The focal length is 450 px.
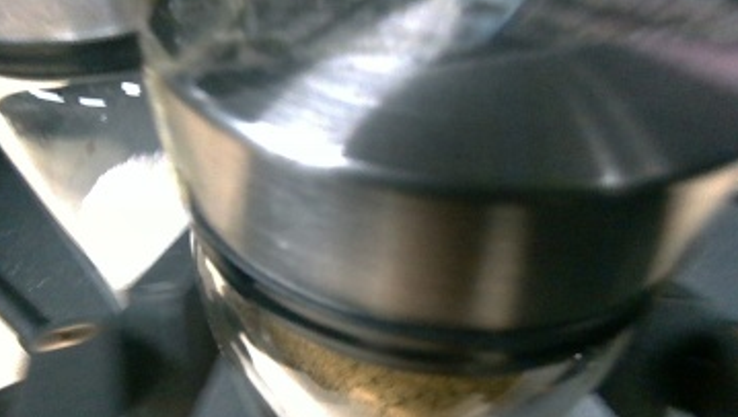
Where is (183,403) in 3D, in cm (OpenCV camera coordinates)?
(-3.1, 3.3, 7.3)

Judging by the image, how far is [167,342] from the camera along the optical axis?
0.070m

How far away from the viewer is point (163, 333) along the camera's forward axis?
69 mm

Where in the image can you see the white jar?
(87, 140)

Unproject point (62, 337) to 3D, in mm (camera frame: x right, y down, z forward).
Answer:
(-44, 19, 61)

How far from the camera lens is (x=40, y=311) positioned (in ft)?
0.538

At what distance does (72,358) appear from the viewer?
0.189ft

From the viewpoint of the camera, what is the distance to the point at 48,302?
167 millimetres

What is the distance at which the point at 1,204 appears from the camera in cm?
20.1

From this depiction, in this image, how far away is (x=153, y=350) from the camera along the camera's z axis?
0.069 metres

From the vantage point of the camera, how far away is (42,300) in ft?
0.549
